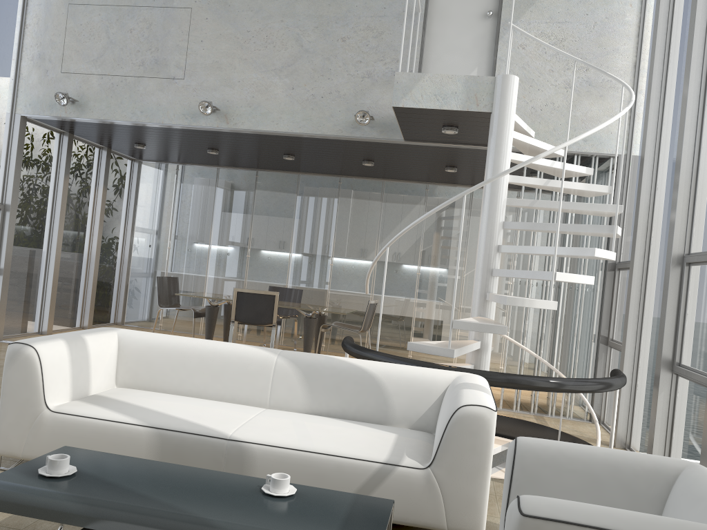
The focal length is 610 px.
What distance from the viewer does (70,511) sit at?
81.8 inches

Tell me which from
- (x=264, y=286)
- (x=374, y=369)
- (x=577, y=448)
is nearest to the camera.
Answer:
(x=577, y=448)

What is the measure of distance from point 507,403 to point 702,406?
2.92 meters

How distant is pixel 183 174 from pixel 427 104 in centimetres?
568

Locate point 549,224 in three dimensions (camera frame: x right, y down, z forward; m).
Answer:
(1.54, -0.32, 4.83)

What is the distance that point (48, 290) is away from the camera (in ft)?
26.6

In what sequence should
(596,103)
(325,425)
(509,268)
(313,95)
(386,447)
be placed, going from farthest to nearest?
(509,268) > (313,95) > (596,103) > (325,425) > (386,447)

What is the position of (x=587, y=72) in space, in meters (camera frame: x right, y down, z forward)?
(2.37, -1.95, 6.19)

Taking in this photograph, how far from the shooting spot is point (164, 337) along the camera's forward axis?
13.1ft

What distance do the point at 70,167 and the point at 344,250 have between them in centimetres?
399

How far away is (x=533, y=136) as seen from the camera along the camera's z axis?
19.5 ft

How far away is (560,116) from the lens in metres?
6.22

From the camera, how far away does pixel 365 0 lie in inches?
259

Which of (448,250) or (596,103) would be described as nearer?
(596,103)

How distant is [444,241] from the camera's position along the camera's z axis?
9.11m

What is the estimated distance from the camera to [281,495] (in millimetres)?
2280

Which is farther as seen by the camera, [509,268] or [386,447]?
[509,268]

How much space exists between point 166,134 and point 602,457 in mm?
6659

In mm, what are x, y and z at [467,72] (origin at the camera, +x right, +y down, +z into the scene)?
(1197, -2034, 6453)

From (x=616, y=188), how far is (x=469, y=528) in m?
4.36

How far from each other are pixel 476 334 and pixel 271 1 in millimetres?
4326

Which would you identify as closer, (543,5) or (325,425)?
(325,425)

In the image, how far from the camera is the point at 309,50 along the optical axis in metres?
6.67
